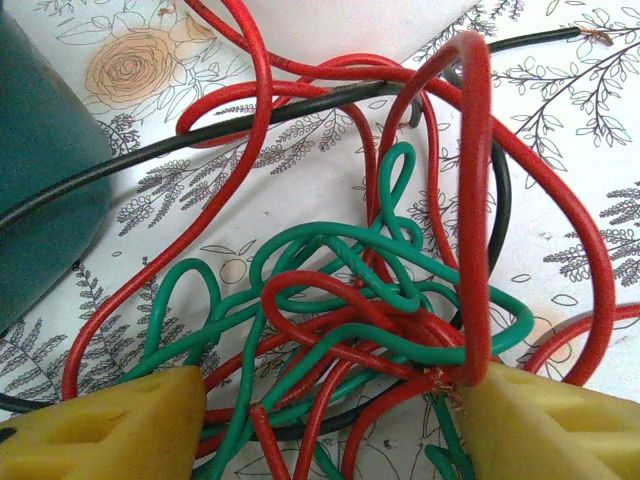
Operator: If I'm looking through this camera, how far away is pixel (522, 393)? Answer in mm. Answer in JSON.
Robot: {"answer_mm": 72}
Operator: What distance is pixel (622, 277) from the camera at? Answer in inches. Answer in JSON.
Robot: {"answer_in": 4}
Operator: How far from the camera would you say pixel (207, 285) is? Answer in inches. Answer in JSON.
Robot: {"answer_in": 5}
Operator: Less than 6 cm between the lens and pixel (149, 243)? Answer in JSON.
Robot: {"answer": false}
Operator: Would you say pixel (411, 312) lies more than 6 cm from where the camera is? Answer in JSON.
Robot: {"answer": true}
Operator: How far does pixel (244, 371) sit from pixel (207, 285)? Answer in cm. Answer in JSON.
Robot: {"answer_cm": 3}
